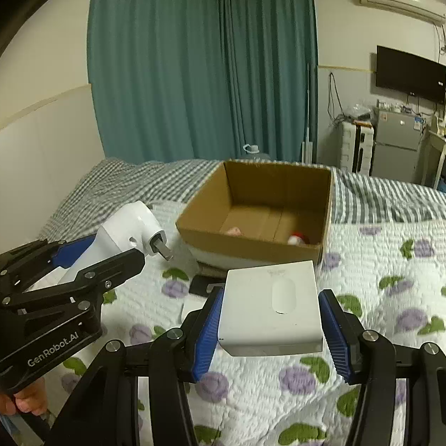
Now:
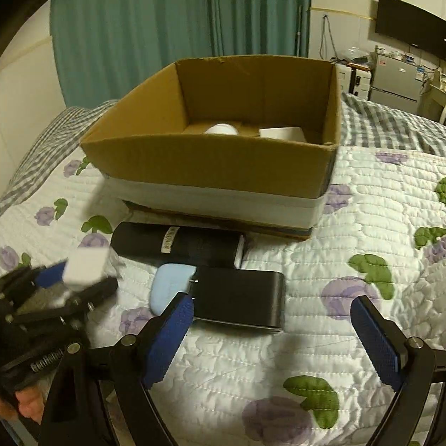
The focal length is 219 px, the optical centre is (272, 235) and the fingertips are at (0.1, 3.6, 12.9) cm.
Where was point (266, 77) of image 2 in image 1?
[287, 179]
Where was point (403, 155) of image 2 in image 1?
[378, 227]
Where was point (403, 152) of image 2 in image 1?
[379, 225]
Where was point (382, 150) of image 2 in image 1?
[364, 225]
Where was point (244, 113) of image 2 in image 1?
[271, 200]
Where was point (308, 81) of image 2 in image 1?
[314, 182]
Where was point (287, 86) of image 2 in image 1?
[300, 185]
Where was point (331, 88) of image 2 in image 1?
[329, 188]
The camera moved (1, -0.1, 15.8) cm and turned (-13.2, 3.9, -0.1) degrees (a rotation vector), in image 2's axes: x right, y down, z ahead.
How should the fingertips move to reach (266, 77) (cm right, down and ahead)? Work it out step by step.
In image 1: (287, 179)
Lens distortion: too large to triangulate
Estimated depth: about 22.1 cm
Right of the camera: about -0.8 cm
Down from the camera: about -19.9 cm
Offset = (right, down, depth) - fingertips = (-0.8, -19.9, 22.1) - (0.1, 3.6, 12.9) = (-0.9, -23.5, 9.2) cm
Between the fingers? no
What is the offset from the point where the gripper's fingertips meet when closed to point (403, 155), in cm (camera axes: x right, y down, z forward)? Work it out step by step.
In image 1: (378, 227)
Lens distortion: too large to triangulate
Estimated depth: about 24.1 cm
Right of the camera: about 17.5 cm
Down from the camera: about -10.8 cm
Offset = (right, down, depth) - fingertips = (17.5, -10.8, 24.1) - (0.1, 3.6, 12.9) = (17.4, -14.4, 11.2) cm
Between the fingers? no
